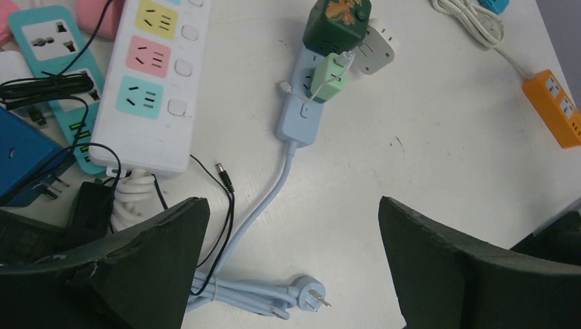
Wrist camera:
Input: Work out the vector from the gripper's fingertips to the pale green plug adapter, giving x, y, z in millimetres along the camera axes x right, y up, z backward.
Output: [36, 120, -167]
